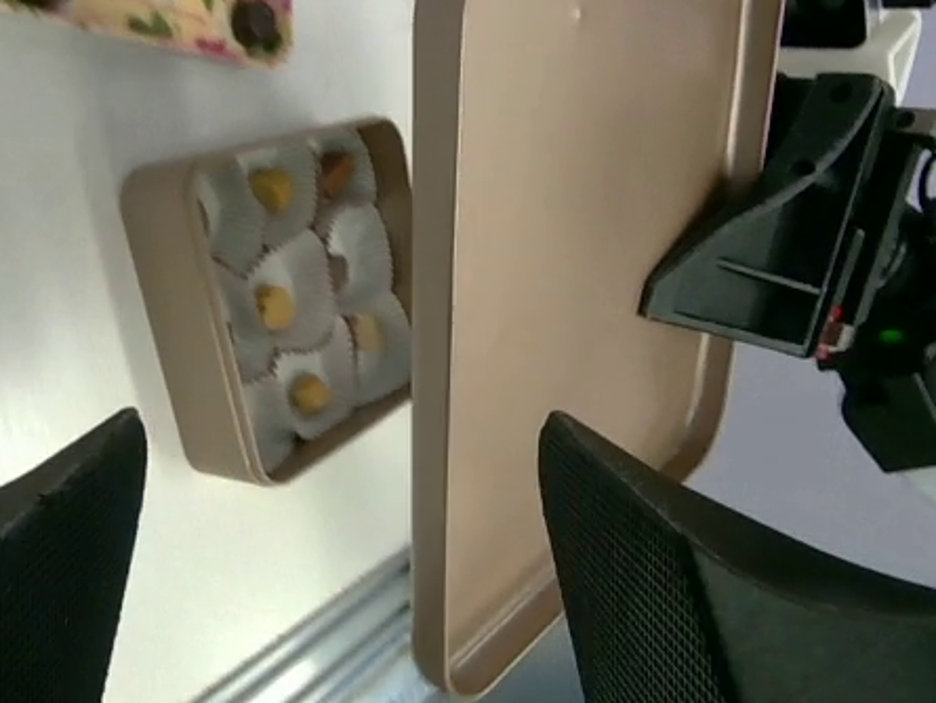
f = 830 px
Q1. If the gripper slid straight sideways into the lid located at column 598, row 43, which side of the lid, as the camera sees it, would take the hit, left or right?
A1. left

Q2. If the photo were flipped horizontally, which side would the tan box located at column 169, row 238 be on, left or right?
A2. right

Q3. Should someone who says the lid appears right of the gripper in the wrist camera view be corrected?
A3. no

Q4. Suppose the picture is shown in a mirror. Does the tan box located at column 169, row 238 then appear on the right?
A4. yes

